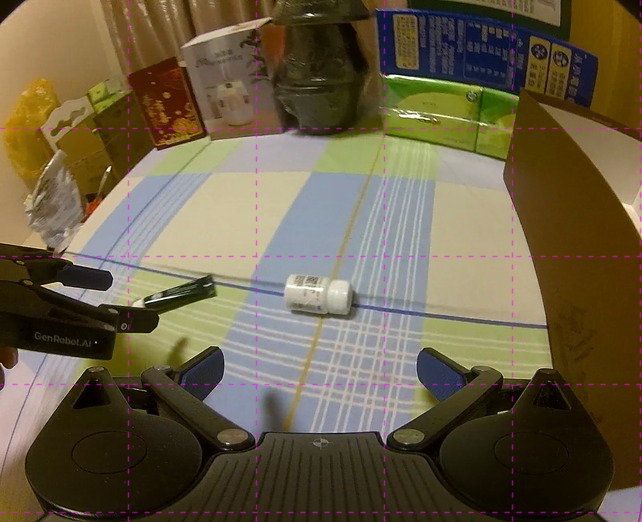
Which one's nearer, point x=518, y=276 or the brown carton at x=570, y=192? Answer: The brown carton at x=570, y=192 is the nearer one.
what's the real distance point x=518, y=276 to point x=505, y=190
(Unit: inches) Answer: It's about 5 inches.
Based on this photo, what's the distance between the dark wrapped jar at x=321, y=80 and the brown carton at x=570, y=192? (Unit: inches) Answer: Looks like 12 inches.
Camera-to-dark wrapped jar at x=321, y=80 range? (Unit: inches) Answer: 13 inches from the camera.
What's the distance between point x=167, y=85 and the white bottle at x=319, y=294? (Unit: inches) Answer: I get 17 inches.
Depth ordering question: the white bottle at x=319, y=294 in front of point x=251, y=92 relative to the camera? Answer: Yes
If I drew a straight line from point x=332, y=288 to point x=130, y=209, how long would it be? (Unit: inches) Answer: My estimate is 13 inches.
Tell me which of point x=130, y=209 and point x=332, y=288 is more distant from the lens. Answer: I'd go with point x=130, y=209.
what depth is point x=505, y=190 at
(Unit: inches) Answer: Depth: 12 inches.
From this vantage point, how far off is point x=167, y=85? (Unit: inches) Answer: 15 inches or so.
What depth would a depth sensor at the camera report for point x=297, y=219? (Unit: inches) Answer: Its depth is about 12 inches.
